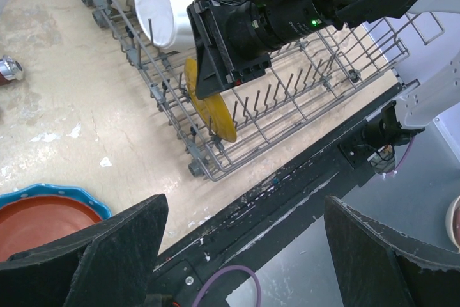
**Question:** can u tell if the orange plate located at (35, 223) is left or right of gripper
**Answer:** left

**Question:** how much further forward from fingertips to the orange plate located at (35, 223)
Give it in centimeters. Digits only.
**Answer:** 10.9

